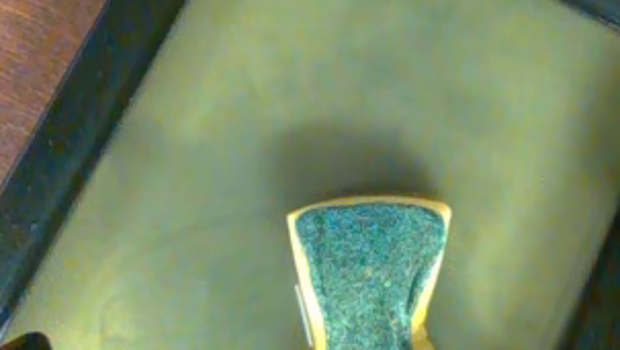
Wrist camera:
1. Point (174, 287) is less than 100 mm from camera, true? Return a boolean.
False
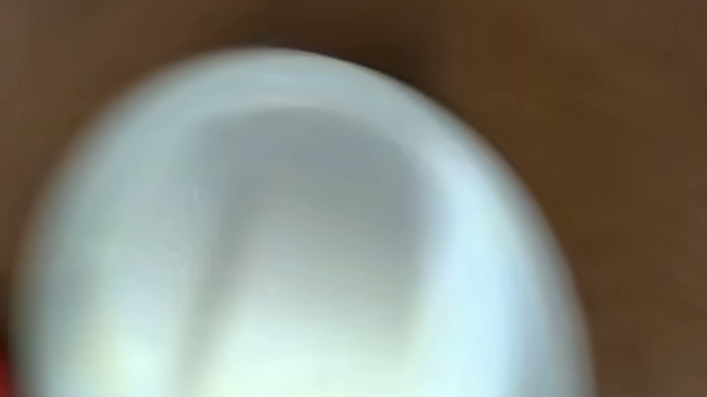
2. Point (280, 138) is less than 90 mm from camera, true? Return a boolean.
False
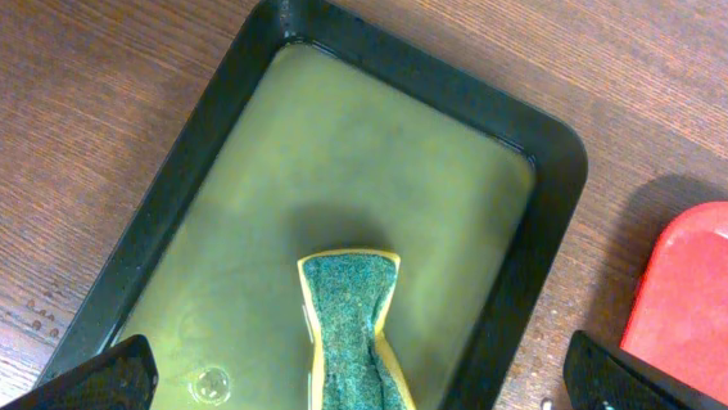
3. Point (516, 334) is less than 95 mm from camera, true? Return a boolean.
False
